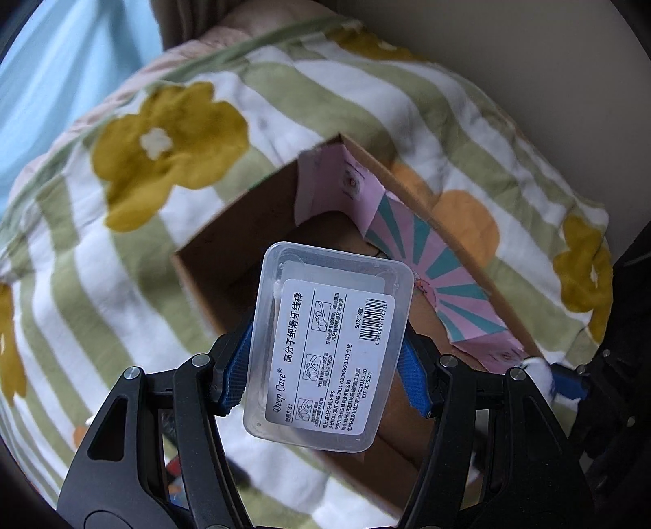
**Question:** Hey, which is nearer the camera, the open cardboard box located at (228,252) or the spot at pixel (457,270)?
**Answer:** The spot at pixel (457,270).

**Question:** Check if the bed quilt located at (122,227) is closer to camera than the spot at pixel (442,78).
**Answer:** Yes.

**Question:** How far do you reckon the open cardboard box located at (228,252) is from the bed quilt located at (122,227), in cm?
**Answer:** Around 14.9cm.

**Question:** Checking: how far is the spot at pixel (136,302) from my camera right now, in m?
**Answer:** Around 0.218m.

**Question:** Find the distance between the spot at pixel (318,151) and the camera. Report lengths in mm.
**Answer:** Around 199mm.

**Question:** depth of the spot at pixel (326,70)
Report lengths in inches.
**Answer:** Around 12.0in.

